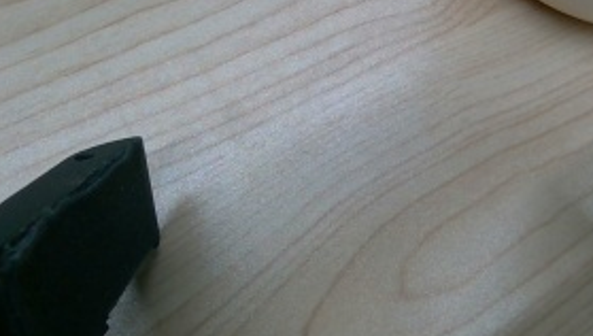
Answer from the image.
| point (213, 179) observed depth | 10.1 centimetres |
| point (185, 177) observed depth | 10.2 centimetres |
| camera-to-point (377, 160) distance | 9.9 centimetres |
| point (555, 79) distance from viewpoint | 10.3 centimetres |
| point (302, 247) depth from viewpoint | 9.4 centimetres |
| point (154, 118) camera distance | 10.8 centimetres |
| point (77, 54) distance from viewpoint | 11.6 centimetres |
